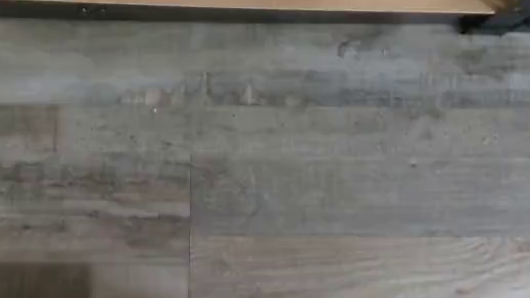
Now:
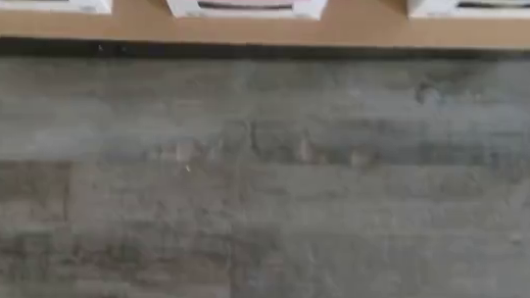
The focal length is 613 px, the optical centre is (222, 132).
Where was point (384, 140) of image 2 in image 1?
[312, 87]
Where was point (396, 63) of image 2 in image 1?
[322, 26]
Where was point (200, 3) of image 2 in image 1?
out of view
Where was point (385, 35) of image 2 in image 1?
[310, 1]
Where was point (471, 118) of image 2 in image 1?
[379, 70]
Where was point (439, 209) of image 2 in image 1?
[354, 141]
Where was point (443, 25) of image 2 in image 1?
out of view
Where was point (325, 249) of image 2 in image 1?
[265, 173]
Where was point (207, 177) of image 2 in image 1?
[171, 116]
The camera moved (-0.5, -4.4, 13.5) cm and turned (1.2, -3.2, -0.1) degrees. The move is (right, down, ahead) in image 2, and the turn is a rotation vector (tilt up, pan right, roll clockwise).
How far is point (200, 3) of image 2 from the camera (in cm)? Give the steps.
Same point in image 1: out of view, so can't triangulate
Depth: about 45.9 cm
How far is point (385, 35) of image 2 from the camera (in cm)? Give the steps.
Same point in image 1: (310, 1)
Lens distortion: small
Without the rotation = (310, 1) rotated by (-1.2, 3.2, 0.1) degrees = (345, 13)
Parallax in x = 345 - 385 = -40 px
Pixels from centre = 345 - 222 = 123 px
Depth = (focal length * move right - pixels from centre * move ahead) / parallax = (613 * (-0.5) - 123 * 13.5) / (-40) = (-306.5 - 1660.5) / (-40) = -1967 / (-40) = 49.2 cm
